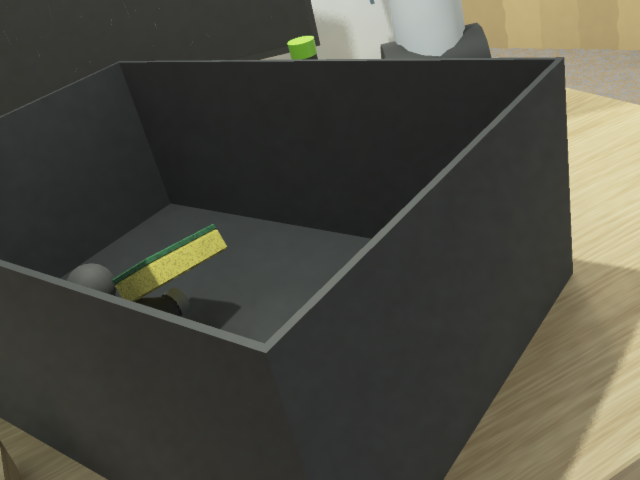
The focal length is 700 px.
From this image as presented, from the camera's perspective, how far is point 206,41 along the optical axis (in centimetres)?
104.9

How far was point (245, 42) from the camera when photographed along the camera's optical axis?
1.053m

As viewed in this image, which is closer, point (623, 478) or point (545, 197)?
point (623, 478)

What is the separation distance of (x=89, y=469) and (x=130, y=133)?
1.656ft

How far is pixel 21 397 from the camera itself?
23.93 inches

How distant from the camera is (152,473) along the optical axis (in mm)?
511

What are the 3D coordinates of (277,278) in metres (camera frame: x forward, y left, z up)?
(0.794, 0.049, -0.044)

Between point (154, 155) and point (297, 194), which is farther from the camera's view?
point (154, 155)

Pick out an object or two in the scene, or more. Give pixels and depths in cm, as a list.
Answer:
- sponge (169,264): 66.5 cm

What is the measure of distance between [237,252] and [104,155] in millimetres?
237

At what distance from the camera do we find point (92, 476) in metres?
0.593

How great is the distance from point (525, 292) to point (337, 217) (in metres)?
0.301

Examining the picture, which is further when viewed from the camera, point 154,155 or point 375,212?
point 154,155

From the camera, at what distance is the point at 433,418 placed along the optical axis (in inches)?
19.04

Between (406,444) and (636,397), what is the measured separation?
20.6 centimetres

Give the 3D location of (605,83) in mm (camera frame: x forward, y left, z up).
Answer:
(3001, -1231, 675)

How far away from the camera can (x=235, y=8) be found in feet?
3.372

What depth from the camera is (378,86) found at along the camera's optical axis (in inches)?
27.67
